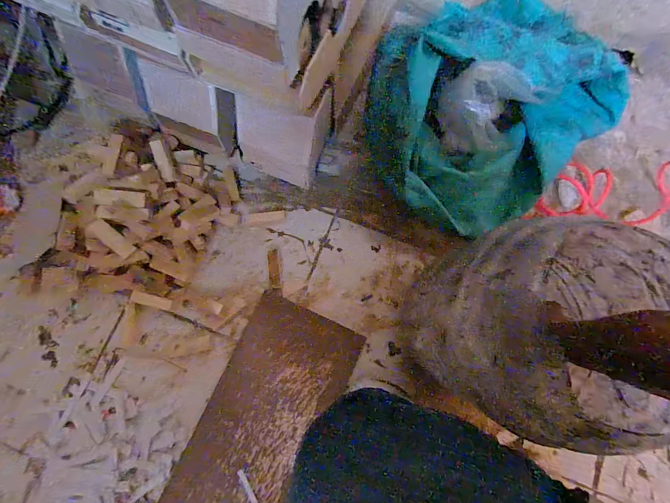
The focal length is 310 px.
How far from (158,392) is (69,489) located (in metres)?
0.193

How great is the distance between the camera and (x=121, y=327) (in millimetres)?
555

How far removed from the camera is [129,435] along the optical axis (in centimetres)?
52.3

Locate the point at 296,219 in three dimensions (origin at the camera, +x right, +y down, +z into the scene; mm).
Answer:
(-76, -63, 615)

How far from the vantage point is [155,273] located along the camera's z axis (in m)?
0.555

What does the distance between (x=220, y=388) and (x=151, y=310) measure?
0.610 ft

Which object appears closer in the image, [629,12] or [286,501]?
[286,501]

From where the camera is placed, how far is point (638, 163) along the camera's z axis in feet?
2.122

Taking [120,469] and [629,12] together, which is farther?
[629,12]

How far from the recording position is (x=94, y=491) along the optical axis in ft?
1.660

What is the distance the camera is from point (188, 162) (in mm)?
585

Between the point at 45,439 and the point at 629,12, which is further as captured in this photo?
the point at 629,12

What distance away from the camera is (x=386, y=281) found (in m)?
0.597

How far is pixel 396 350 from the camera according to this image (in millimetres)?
560

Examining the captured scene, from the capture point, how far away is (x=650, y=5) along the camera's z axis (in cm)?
55.7

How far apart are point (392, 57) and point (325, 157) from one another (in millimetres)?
196

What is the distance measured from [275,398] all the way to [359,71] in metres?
0.580

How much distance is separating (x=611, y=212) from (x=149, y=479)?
38.75 inches

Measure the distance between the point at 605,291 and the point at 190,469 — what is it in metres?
0.678

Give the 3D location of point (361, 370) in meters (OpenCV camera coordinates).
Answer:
(0.047, 0.210, 0.553)

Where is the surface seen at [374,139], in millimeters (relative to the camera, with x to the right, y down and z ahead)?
(73, -208, 580)
